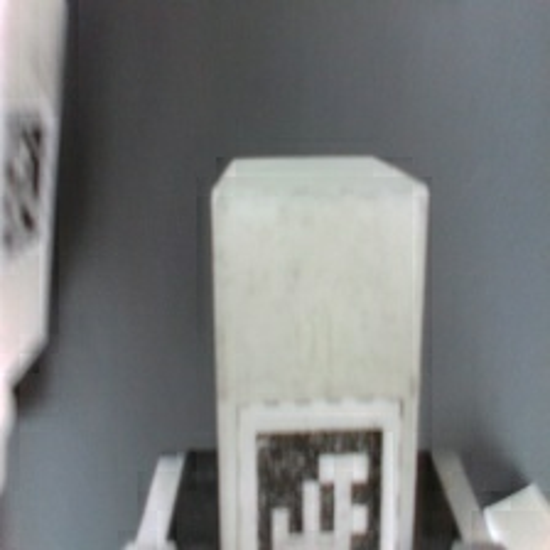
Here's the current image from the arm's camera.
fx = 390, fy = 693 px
### depth of the spot at (121, 480)
No need to be exact.
around 159 mm

### In this picture, how far from the camera is the spot at (99, 65)? No need to be exact.
around 137 mm

### Work out how far the spot at (123, 396) is from the camera's viewpoint. No need to be exact.
around 154 mm

### Tell me how far into the scene the spot at (82, 126) sits, measured from the camera. No need to be exact.
around 139 mm

### Please tell me the depth of the spot at (96, 489) as seen from the camera. No need to be exact.
around 158 mm

### How far is the spot at (111, 389) from me, looking through this camera? No need to be exact.
around 153 mm

### Checking: how far is the spot at (133, 263) from my camera right now? No need to be exact.
around 147 mm

